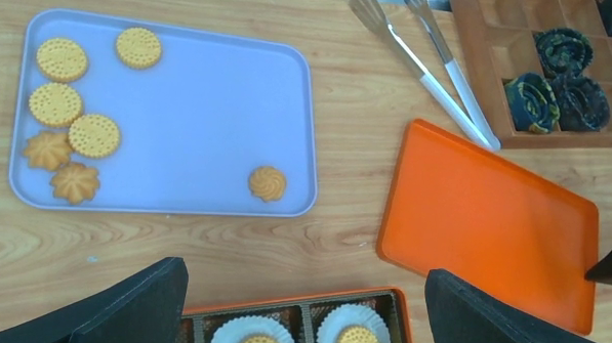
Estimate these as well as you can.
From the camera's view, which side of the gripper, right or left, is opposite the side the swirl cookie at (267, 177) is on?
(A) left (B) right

B

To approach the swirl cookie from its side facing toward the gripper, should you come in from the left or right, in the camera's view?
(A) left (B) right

B

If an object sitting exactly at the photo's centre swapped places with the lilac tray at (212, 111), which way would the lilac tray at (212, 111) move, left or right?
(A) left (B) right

B

